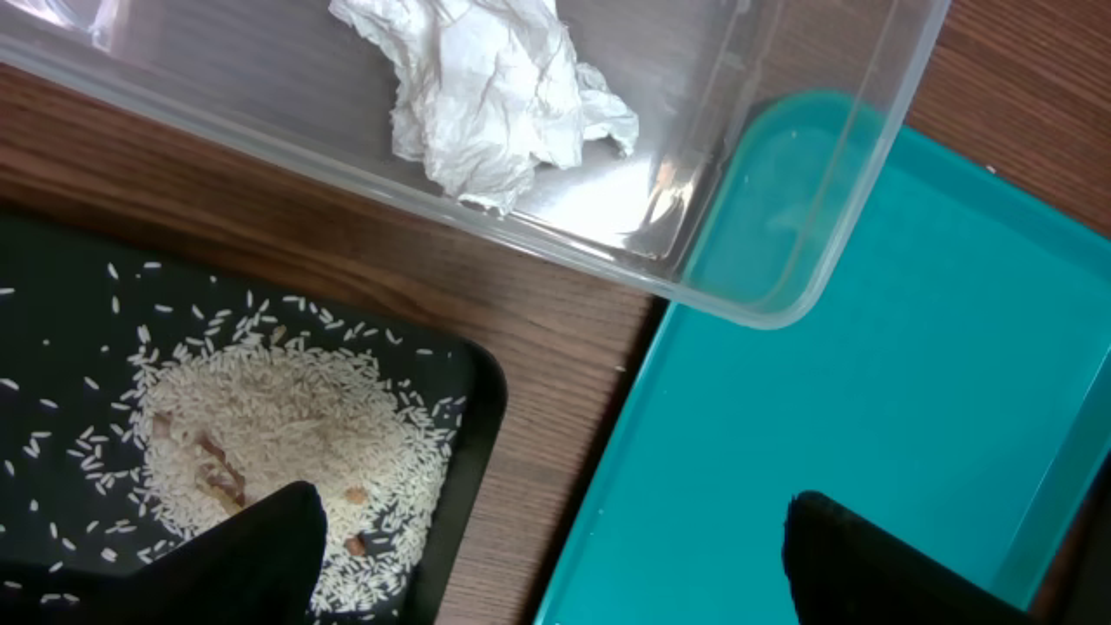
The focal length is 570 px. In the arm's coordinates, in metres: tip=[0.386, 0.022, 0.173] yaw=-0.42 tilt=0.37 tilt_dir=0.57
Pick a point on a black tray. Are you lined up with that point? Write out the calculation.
Black tray: at (56, 311)
Spot straight below the gripper: (477, 330)
Gap right in the image ≈ -0.170 m
Gap up in the image ≈ 0.014 m
Image right, in the arm's axes = (cos(yaw), sin(yaw)) = (cos(-0.42), sin(-0.42)) = (0.913, -0.408)
Image up, in the arm's axes = (-sin(yaw), cos(yaw)) = (0.408, 0.913)
Move = gap right × image right + gap up × image up = -0.170 × (0.913, -0.408) + 0.014 × (0.408, 0.913) = (-0.149, 0.082) m
Goal = tip + move = (0.386, 0.022) + (-0.149, 0.082) = (0.237, 0.104) m
Distance to move = √((-0.149)² + 0.082²) = 0.170 m
Lined up (within 0.02 m)? 0.170 ≥ 0.02, so no
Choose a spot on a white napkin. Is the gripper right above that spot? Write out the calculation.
White napkin: at (504, 105)
Spot straight below the gripper: (477, 330)
Gap right in the image ≈ 0.008 m
Gap up in the image ≈ 0.095 m
Image right, in the arm's axes = (cos(yaw), sin(yaw)) = (cos(-0.42), sin(-0.42)) = (0.913, -0.408)
Image up, in the arm's axes = (-sin(yaw), cos(yaw)) = (0.408, 0.913)
Move = gap right × image right + gap up × image up = 0.008 × (0.913, -0.408) + 0.095 × (0.408, 0.913) = (0.046, 0.083) m
Goal = tip + move = (0.386, 0.022) + (0.046, 0.083) = (0.432, 0.105) m
Distance to move = √(0.046² + 0.083²) = 0.095 m
Lined up (within 0.02 m)? 0.095 ≥ 0.02, so no
